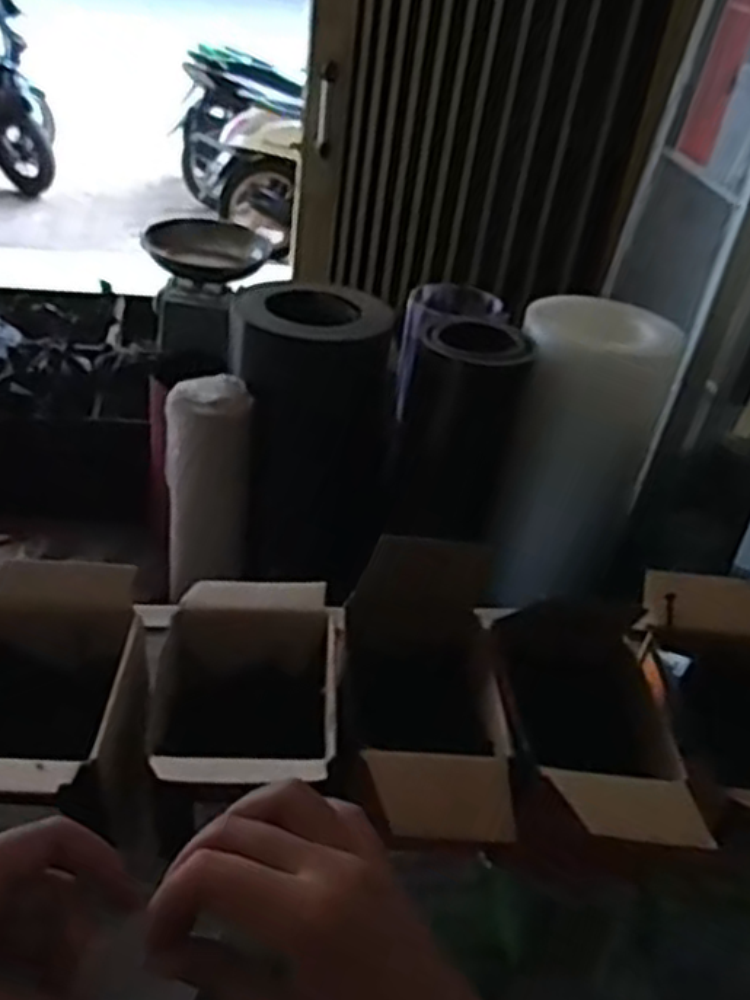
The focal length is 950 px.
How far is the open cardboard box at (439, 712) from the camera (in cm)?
51.3
